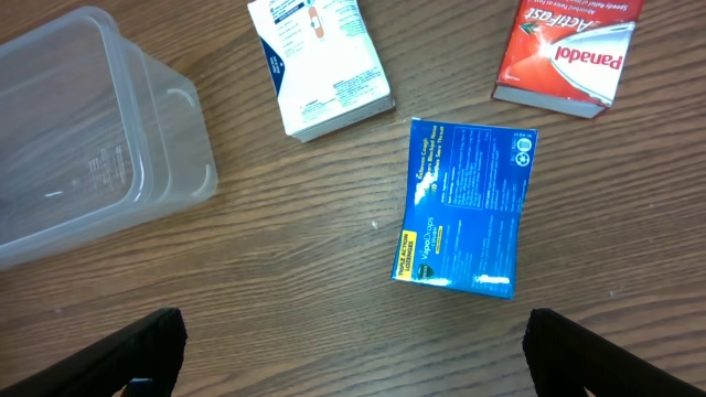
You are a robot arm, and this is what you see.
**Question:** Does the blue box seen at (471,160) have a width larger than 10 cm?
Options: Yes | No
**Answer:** No

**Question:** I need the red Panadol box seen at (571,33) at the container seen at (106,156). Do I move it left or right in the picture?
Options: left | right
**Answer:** left

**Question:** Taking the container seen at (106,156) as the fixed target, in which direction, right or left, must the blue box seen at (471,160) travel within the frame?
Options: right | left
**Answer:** left

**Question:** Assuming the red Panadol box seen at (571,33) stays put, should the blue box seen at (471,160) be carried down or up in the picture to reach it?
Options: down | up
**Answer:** up

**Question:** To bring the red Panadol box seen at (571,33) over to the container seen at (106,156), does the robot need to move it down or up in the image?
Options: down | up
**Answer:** down

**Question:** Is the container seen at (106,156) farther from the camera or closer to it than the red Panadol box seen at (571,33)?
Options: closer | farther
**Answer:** farther

